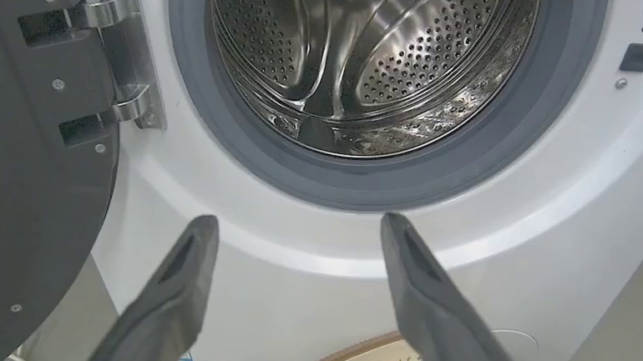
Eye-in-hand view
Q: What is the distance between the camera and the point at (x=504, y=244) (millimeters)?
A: 430 mm
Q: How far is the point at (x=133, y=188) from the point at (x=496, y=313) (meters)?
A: 0.436 m
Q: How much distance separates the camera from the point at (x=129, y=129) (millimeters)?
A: 373 mm
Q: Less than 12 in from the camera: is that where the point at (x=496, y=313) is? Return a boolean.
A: false
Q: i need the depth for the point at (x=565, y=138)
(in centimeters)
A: 37.7 cm
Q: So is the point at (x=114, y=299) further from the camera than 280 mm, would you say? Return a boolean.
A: true
